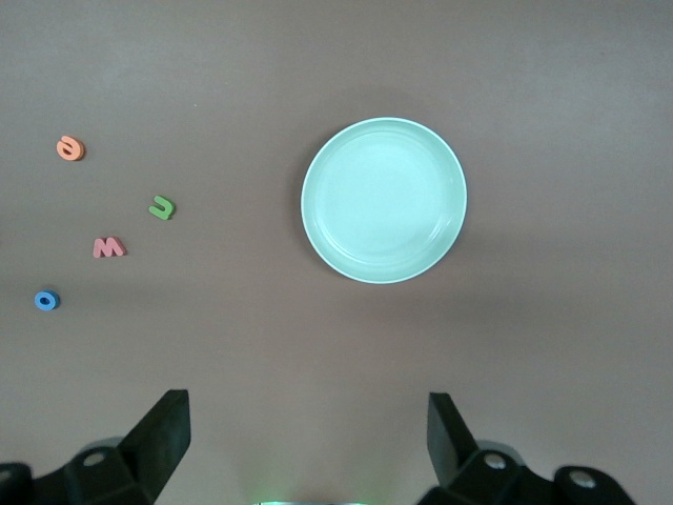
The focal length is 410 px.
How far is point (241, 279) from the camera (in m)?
0.524
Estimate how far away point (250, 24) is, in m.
0.445
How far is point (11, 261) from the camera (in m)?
0.500
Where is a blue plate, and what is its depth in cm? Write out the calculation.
Position in the image: (384, 194)
Opposite edges: (383, 118), (383, 283)
Size in the image = 283 - 118 = 165 px
True size ≈ 19.8 cm
Distance = focal length * true size / size in the image = 410 * 19.8 / 165 = 49.2 cm
